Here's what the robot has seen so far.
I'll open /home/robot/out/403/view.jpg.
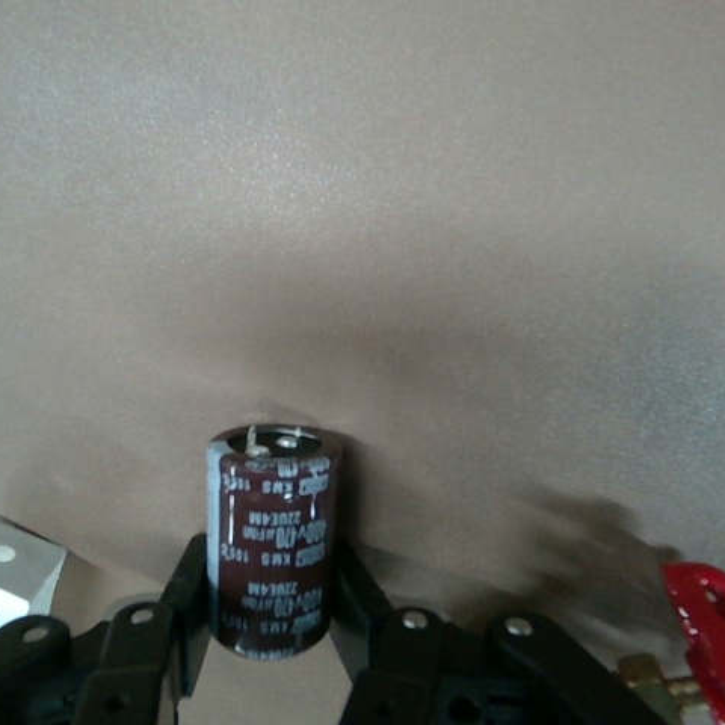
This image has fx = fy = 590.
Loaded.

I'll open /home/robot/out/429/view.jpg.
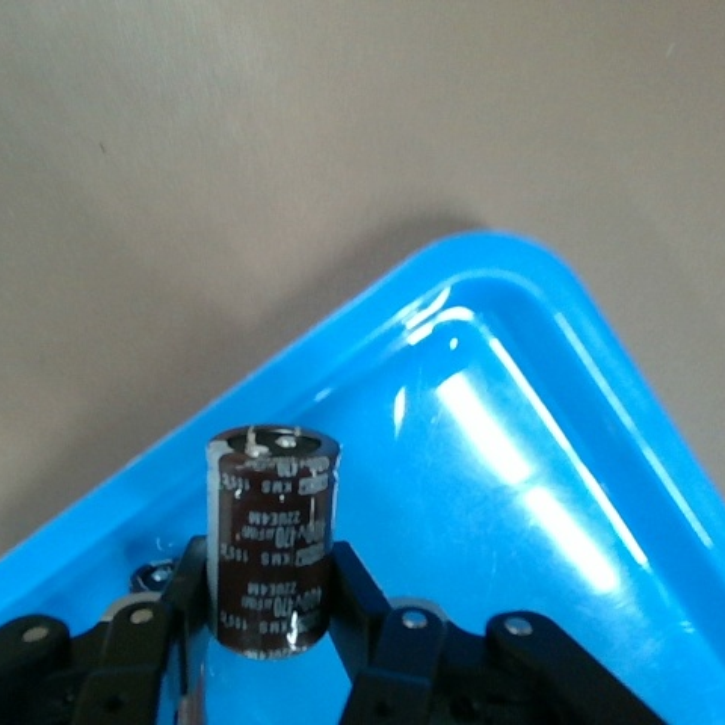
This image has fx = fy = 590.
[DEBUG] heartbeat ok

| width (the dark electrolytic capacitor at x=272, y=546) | 2.8 cm. |
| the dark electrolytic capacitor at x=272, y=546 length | 5.2 cm. |
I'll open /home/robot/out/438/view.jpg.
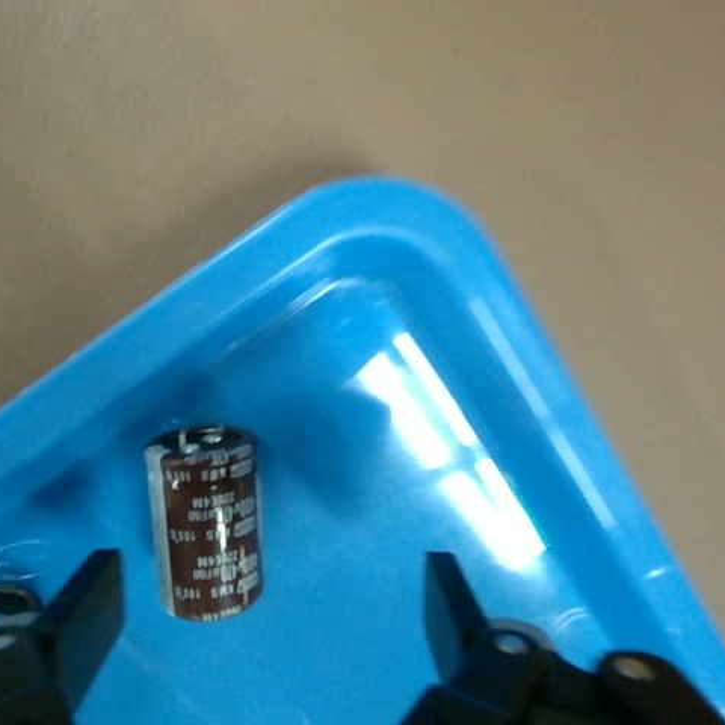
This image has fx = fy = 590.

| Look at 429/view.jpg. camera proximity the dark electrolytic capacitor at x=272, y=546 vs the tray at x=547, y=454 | The dark electrolytic capacitor. |
